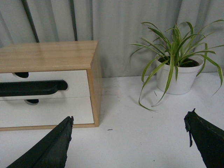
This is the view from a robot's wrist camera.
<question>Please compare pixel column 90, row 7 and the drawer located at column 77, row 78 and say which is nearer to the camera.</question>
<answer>It's the drawer located at column 77, row 78.</answer>
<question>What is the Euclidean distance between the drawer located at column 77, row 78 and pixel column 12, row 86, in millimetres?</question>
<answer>I get 159 millimetres.</answer>
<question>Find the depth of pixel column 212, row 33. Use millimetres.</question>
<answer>Around 586 millimetres.</answer>
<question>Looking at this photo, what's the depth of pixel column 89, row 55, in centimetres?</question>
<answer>Estimated at 39.0 centimetres.</answer>
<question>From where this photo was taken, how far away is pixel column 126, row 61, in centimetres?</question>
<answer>That's 68.9 centimetres.</answer>
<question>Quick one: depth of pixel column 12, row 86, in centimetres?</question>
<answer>About 33.9 centimetres.</answer>
